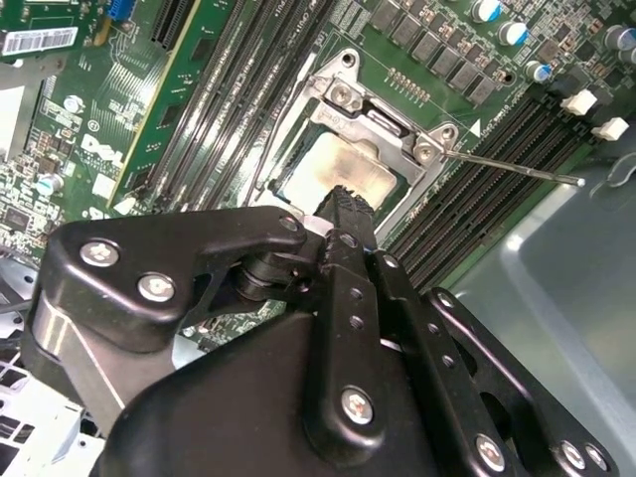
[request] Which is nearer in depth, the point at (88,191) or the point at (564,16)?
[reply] The point at (564,16)
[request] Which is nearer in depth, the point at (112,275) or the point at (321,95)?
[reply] The point at (112,275)
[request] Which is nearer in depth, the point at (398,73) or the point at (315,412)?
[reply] The point at (315,412)
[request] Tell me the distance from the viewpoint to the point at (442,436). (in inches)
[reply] 2.7 inches
